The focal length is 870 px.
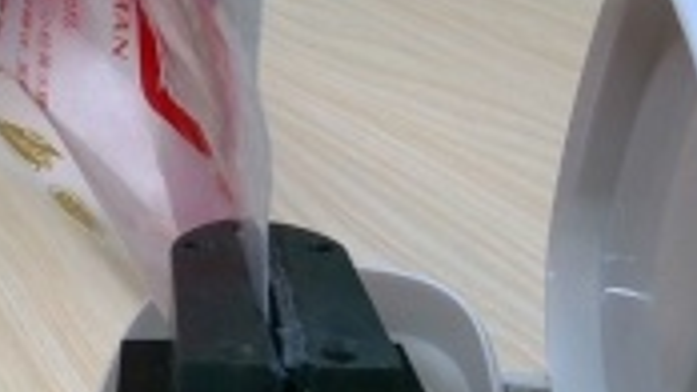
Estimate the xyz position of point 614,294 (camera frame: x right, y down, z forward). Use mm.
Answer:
(46, 18, 165)

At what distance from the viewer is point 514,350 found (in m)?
0.302

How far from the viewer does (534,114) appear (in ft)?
1.333

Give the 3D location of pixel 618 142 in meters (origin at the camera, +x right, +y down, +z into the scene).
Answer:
(0.045, -0.009, 0.160)

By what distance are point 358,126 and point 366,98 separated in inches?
0.90

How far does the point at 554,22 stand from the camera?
1.531 feet

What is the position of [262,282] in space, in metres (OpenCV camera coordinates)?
(-0.009, 0.009, 0.091)

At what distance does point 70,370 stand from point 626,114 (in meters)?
0.216

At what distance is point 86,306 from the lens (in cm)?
32.4

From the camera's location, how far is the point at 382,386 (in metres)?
0.079

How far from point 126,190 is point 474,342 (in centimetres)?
7.5

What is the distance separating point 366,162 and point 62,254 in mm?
136

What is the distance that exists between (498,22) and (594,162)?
0.320m

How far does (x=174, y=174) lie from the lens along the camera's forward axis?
0.126 m

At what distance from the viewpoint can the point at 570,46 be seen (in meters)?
0.447

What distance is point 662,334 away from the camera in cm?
14.9

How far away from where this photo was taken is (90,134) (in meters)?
0.144
